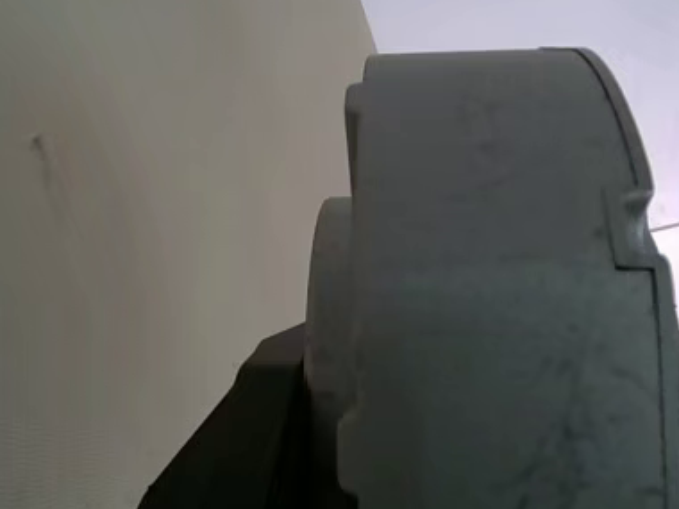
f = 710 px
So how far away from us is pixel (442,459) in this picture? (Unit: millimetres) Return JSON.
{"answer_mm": 60}
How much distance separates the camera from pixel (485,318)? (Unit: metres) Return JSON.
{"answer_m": 0.063}
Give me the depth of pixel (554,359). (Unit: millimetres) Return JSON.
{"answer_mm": 61}
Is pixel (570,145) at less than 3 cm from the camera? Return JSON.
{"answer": false}
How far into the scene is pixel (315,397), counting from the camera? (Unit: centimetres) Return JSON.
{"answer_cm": 7.7}
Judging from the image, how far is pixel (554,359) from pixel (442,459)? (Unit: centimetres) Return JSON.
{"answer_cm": 1.3}
